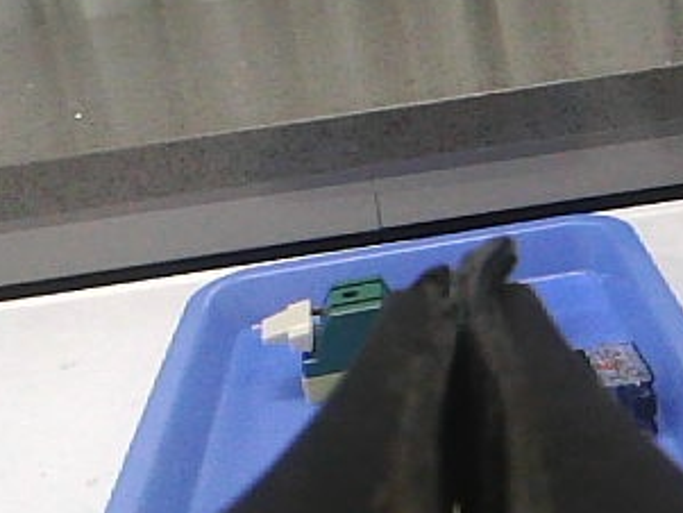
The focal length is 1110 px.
Work out which of the spot at pixel column 545, row 407 and the spot at pixel column 411, row 107 is closer to the camera. -> spot at pixel column 545, row 407
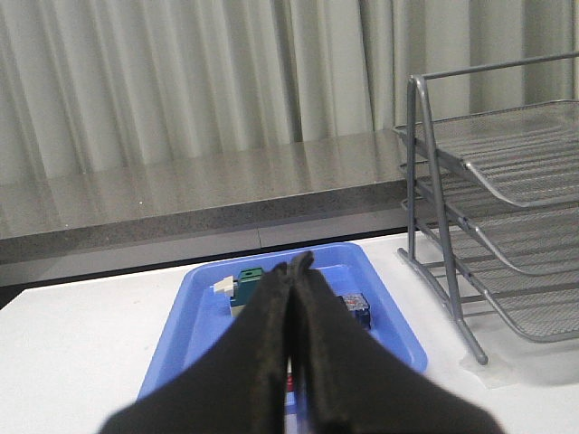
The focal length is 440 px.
Work out which of the spot at pixel column 112, row 278 and the spot at pixel column 275, row 316 is closer to the camera. -> spot at pixel column 275, row 316
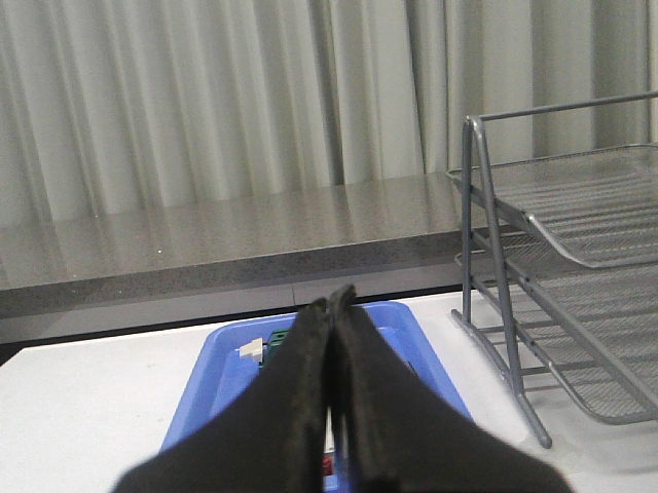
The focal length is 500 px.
Work out which of the spot at pixel column 248, row 120 and the spot at pixel column 576, row 261 is closer to the camera. -> spot at pixel column 576, row 261
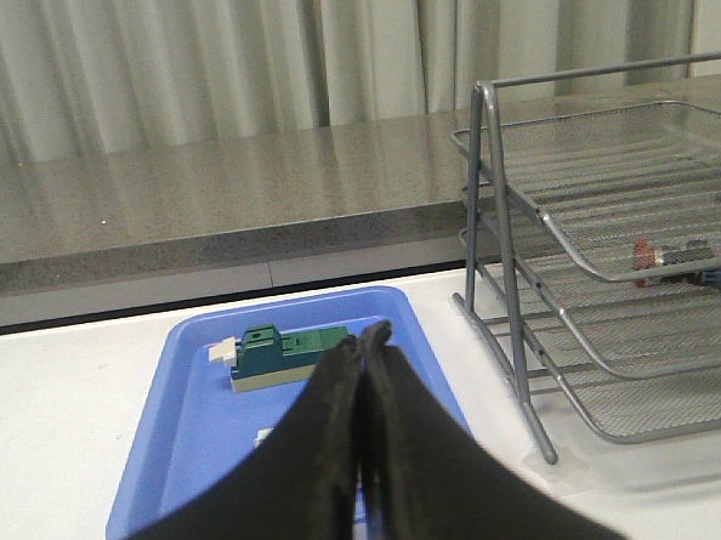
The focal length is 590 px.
Work out which of the spot at pixel column 237, row 350 and the spot at pixel column 386, row 318 is closer to the camera. -> spot at pixel column 237, row 350
